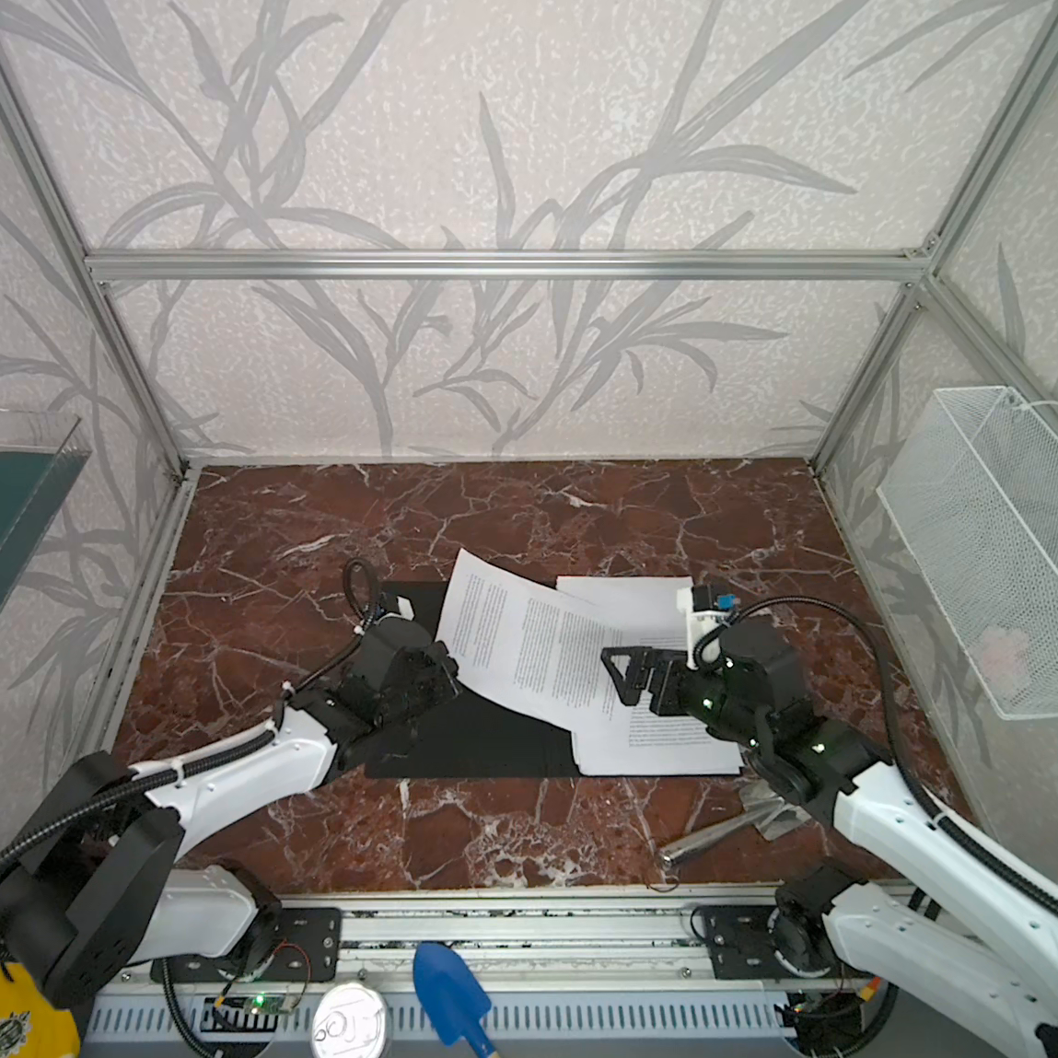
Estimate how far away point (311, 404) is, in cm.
118.5
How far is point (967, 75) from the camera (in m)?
0.804
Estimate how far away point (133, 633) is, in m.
1.043
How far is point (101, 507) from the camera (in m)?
1.047
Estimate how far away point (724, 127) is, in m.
0.852
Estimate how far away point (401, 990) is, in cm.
74.6
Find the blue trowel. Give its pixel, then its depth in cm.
(454, 998), 71.9 cm
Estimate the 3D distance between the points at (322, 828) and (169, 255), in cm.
80.3
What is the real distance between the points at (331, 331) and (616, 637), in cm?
64.4
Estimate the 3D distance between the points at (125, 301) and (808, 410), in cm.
114.0
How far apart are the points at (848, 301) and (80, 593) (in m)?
1.232
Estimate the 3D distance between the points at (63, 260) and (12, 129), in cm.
16.7
